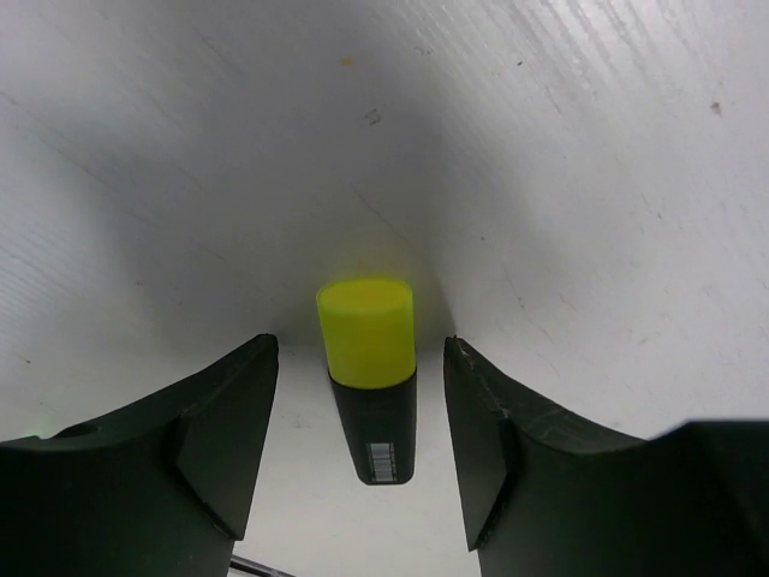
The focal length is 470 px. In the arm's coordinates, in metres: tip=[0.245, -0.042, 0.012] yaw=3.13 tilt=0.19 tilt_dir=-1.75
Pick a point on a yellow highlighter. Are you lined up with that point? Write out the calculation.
Yellow highlighter: at (367, 313)
Where the gripper would land: (358, 346)
Offset right in the picture: about 0.004 m
Offset up in the picture: about 0.022 m
Picture right, in the arm's axes = (cos(yaw), sin(yaw)) = (cos(3.13), sin(3.13)) = (-1.000, 0.012)
Picture up, in the arm's axes = (-sin(yaw), cos(yaw)) = (-0.012, -1.000)
Move = offset right * picture right + offset up * picture up = 0.004 * (-1.000, 0.012) + 0.022 * (-0.012, -1.000) = (-0.004, -0.022) m
Goal = tip + move = (0.245, -0.042) + (-0.004, -0.022) = (0.241, -0.064) m
Distance to move = sqrt((-0.004)^2 + (-0.022)^2) = 0.022 m
Lined up (within 0.02 m)? 0.022 >= 0.02, so no
